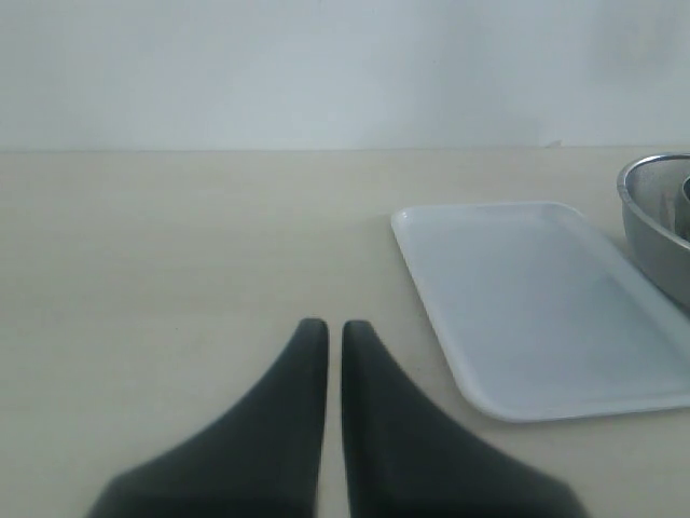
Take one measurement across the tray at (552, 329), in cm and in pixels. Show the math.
Actual size ≈ 19.2 cm
Opposite edges: (429, 315), (675, 307)
Size in pixels = √((675 - 429)² + (315 - 307)²) = 246 px
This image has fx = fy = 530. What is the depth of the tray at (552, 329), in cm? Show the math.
Distance from the camera = focal length · actual size / size in pixels = 530 · 19.2 / 246 = 41.4 cm
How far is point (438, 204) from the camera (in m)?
0.56
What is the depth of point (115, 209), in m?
0.53
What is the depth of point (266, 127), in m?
0.66
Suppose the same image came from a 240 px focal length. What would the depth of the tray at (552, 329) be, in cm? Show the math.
Distance from the camera = focal length · actual size / size in pixels = 240 · 19.2 / 246 = 18.7 cm
